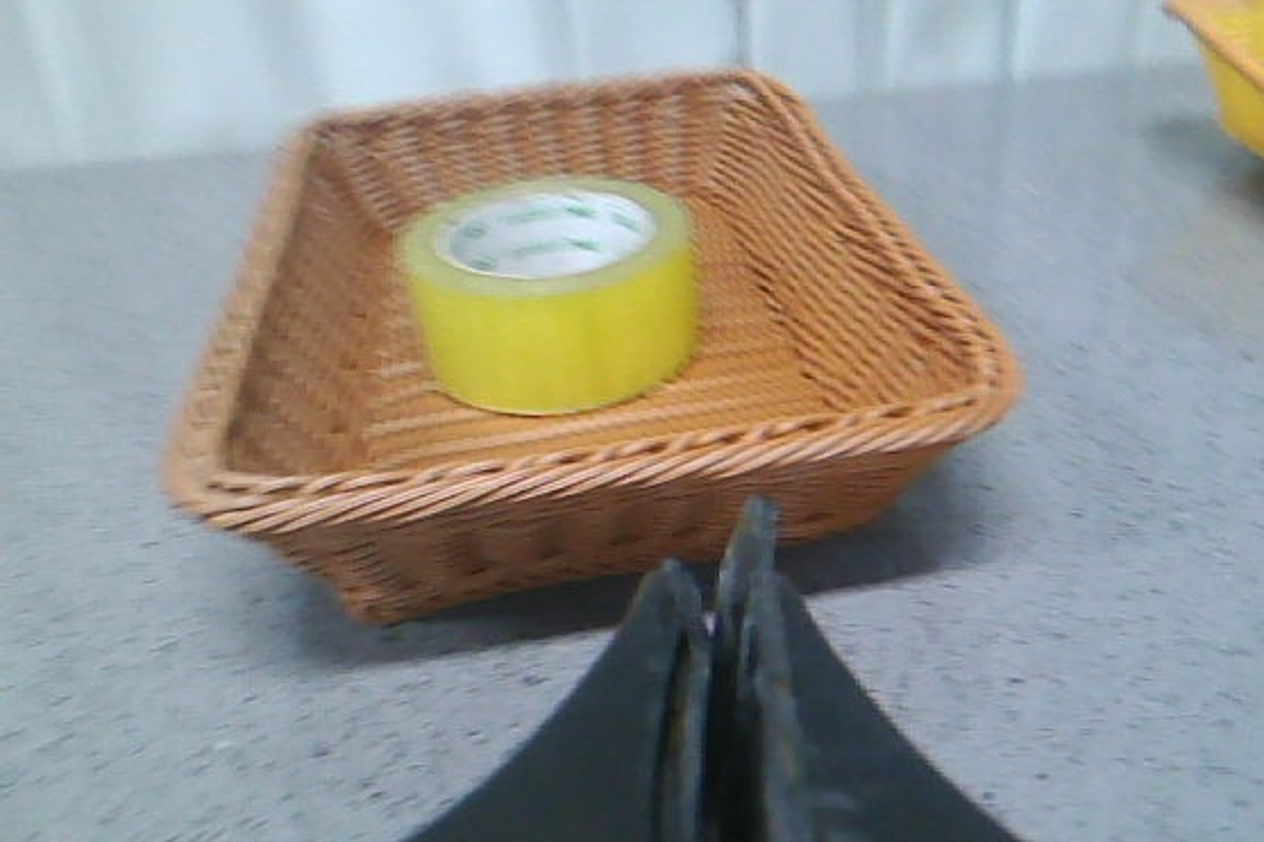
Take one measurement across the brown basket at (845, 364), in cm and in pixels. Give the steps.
Real span ≈ 24.4 cm
Edge pixels: (185, 403), (929, 256)
Apparent span = √((929 − 185)² + (403 − 256)²) = 758 px
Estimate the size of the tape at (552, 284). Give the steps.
Real span ≈ 10.3 cm
Edge pixels: (415, 313), (692, 278)
Apparent span = √((692 − 415)² + (313 − 278)²) = 279 px
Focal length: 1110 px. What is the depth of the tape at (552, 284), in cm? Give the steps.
Depth = focal length × real span / apparent span = 1110 × 10.3 / 279 = 41.0 cm
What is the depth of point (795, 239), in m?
0.48
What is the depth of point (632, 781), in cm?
7.5
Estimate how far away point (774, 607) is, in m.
0.10
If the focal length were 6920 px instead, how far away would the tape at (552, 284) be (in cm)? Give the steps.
Depth = focal length × real span / apparent span = 6920 × 10.3 / 279 = 255.5 cm
